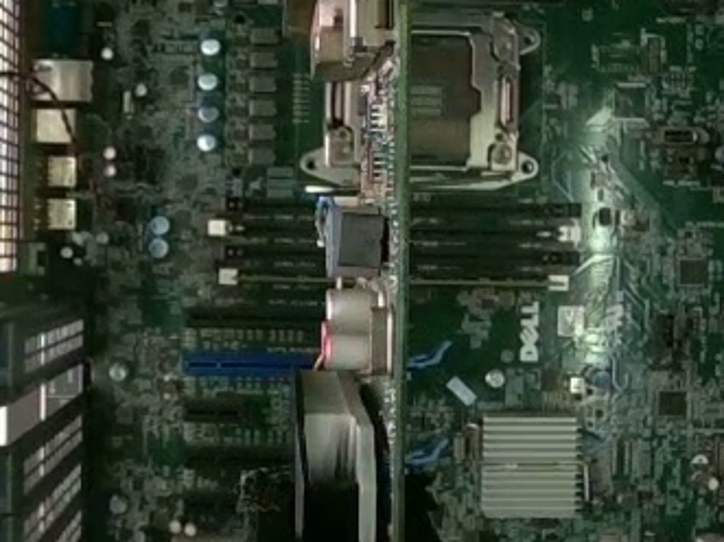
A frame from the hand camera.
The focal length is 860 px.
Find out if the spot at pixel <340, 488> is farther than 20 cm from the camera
no

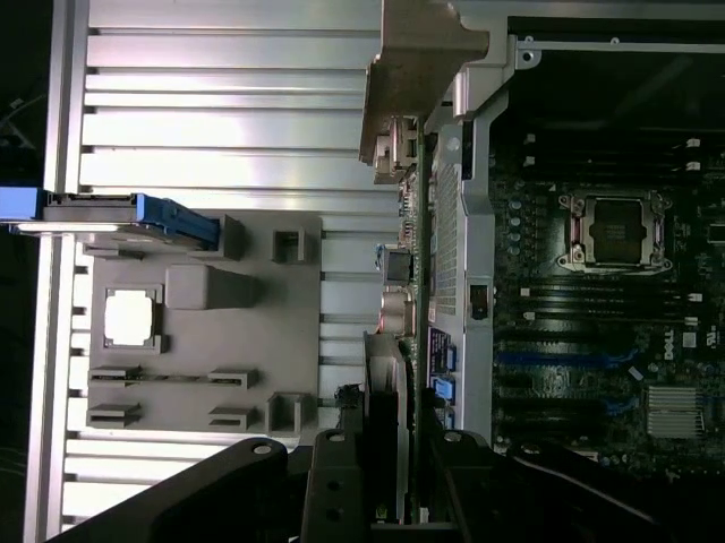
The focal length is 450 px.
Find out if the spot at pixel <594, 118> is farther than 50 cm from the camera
no

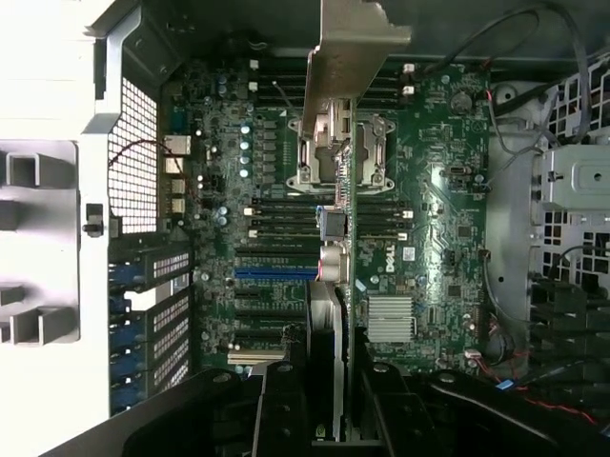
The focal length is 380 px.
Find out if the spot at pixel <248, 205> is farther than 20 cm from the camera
yes

